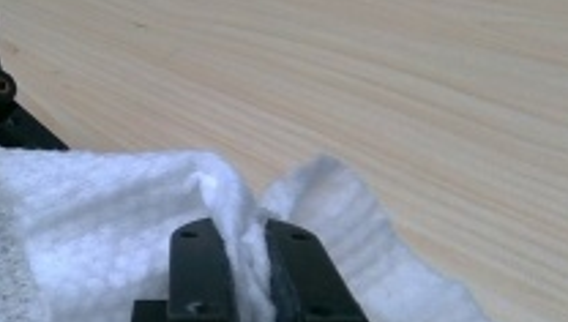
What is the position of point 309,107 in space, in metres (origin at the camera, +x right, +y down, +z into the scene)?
(0.010, -0.023, 0.268)

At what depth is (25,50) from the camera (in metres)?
0.345

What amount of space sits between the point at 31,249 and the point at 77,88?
0.199 m

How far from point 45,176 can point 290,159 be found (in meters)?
0.126

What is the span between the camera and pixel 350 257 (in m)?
0.156

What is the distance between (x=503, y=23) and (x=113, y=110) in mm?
186

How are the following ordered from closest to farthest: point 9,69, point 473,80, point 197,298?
1. point 197,298
2. point 473,80
3. point 9,69

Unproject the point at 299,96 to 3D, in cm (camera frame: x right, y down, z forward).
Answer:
(0.5, -2.8, 27.5)

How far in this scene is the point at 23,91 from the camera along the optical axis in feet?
1.017

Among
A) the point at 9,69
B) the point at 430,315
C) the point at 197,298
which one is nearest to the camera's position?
the point at 197,298

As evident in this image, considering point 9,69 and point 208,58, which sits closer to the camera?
point 208,58

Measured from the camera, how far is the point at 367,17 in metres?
0.320

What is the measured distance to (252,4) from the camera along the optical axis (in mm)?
347

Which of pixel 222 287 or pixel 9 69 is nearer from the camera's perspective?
pixel 222 287

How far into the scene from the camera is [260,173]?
23.9cm

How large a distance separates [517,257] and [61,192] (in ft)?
0.466

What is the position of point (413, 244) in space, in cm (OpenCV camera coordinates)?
(4.2, 2.8, 20.4)

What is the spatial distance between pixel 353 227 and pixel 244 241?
57 mm

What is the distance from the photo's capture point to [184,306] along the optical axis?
2.92 inches

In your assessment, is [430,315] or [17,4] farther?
[17,4]

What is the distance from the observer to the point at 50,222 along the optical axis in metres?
0.123

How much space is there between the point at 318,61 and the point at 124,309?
20.4 cm

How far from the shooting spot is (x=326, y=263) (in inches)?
3.59
